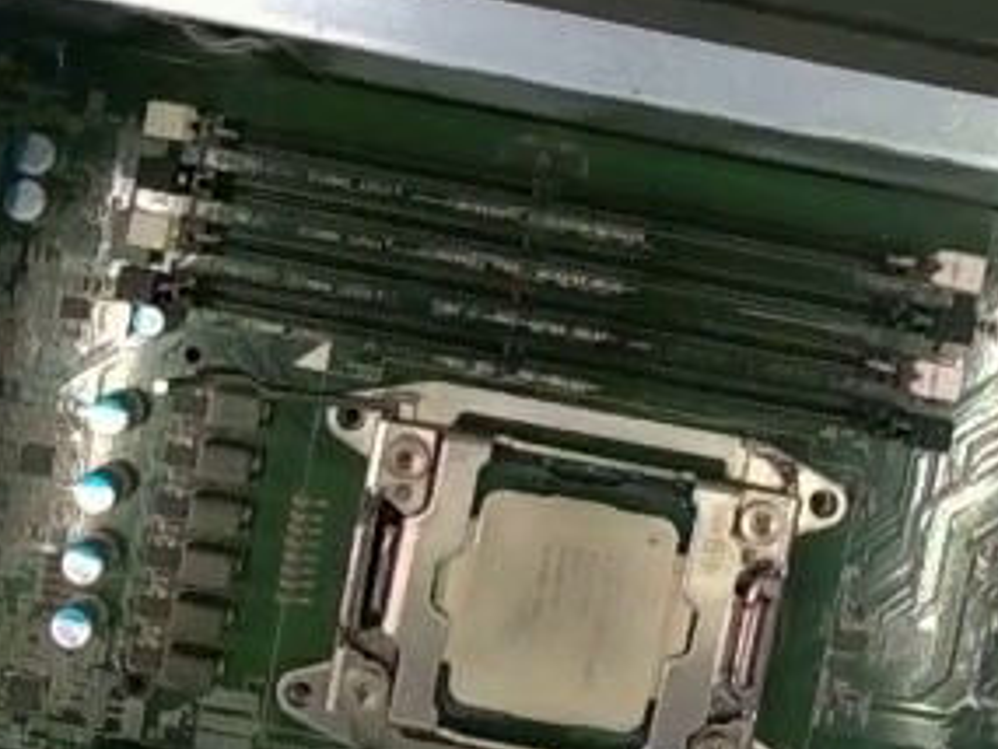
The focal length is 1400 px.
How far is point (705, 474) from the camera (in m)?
0.270
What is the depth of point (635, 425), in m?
0.270
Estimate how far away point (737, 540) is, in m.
0.267
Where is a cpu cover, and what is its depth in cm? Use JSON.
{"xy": [400, 596], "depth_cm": 26.6}
